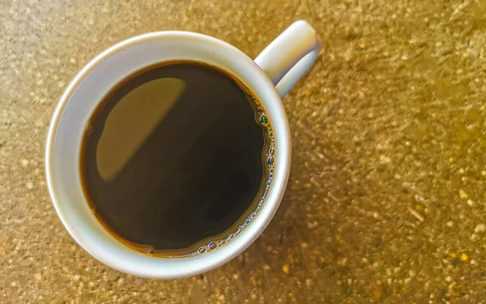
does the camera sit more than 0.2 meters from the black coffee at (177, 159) yep
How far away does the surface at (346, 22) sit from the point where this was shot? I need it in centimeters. About 29.7 centimeters from the camera.
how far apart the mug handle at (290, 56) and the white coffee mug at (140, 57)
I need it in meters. Estimated: 0.054 meters.
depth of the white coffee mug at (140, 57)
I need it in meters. 0.243 meters.
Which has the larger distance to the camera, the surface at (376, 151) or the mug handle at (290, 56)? The surface at (376, 151) is deeper.
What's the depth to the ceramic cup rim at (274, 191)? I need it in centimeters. Close to 23.1 centimeters.
